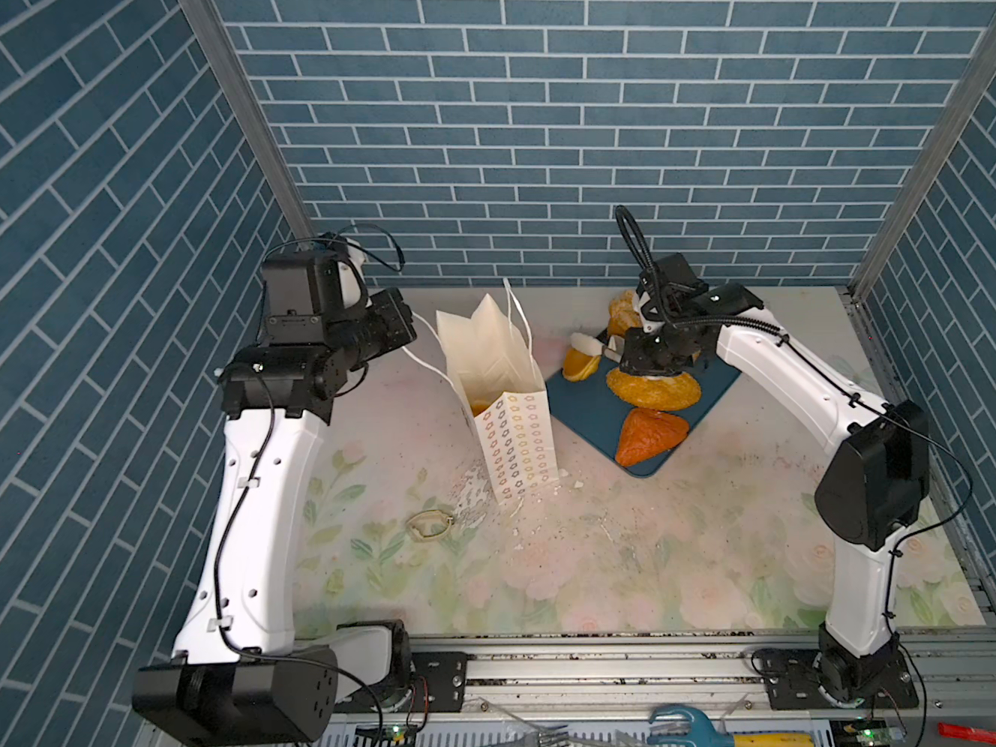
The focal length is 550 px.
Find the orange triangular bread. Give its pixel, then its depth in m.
(644, 434), 0.955 m
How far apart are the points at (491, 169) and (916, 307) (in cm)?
87.7
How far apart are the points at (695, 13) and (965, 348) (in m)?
0.71
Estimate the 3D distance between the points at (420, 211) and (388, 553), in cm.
65.4
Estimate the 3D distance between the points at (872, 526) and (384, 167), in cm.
97.8
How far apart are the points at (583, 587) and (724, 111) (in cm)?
82.1
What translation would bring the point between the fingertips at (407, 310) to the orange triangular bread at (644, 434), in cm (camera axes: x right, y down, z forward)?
34.0, 20.3, 22.9
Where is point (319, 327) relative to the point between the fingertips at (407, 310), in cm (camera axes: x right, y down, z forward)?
-1.3, 2.6, -22.0
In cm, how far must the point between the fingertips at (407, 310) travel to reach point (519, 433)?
24.2
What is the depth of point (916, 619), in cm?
81.2
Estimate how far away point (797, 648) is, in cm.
77.3
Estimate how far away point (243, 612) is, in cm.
38.4
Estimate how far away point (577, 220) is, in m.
1.15
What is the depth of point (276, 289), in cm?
49.9
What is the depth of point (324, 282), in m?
0.52
